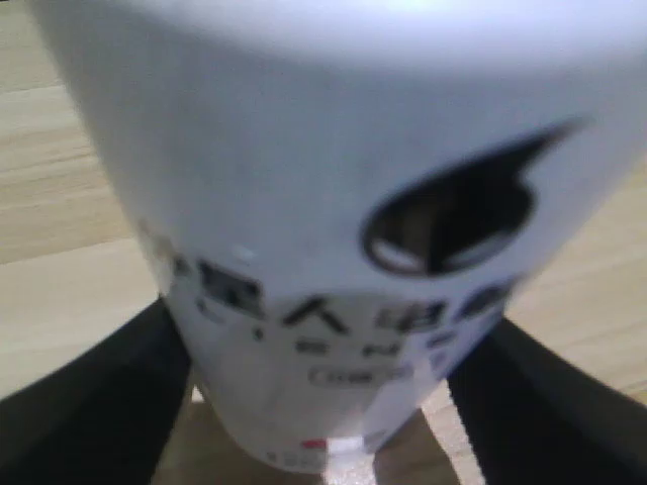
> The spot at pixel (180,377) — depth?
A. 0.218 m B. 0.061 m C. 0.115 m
C.
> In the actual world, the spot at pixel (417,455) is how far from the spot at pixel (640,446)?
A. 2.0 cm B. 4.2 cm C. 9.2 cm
C.
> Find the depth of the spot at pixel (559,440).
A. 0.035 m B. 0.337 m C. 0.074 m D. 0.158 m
C.
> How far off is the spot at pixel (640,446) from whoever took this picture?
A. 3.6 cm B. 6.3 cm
B.
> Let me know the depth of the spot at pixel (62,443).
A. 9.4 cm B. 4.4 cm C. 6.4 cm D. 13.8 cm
C.
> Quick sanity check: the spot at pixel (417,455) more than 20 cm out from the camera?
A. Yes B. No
B.
